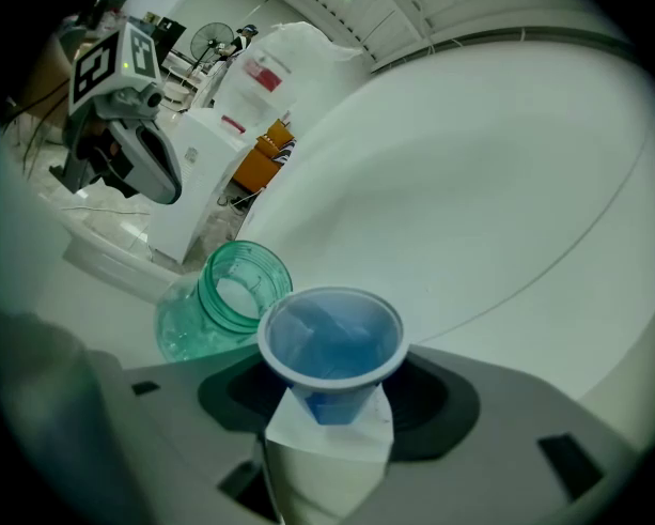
Question: Which would the camera see as farther away: the cup at x=330, y=342 or the spot at x=225, y=179? Format: JSON
Answer: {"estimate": "spot at x=225, y=179"}

Question: Could you tell me how far apart the spot at x=406, y=140 and the cup at x=330, y=342 really are in cm? Format: JSON
Answer: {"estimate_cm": 36.6}

Question: Which is closer: the spot at x=192, y=194, the spot at x=301, y=264? Format: JSON
Answer: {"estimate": "spot at x=301, y=264"}

Question: What's the camera's distance to the spot at x=391, y=396 in cm? Format: JSON
Answer: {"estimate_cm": 7.5}

Question: Need to know if the spot at x=409, y=234 is further from the camera than the spot at x=373, y=188. Format: JSON
Answer: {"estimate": false}

Question: So how far away from us is the spot at x=406, y=140 in this picture in cm? Format: JSON
Answer: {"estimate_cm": 25.3}

Question: distance the spot at x=225, y=179 and the spot at x=391, y=396
(Unit: cm) Format: JSON
Answer: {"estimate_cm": 94.9}

